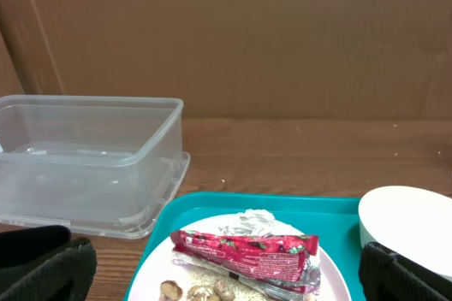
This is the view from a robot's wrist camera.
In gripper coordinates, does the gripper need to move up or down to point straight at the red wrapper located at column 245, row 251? down
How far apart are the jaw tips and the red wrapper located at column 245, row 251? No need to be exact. 16 cm
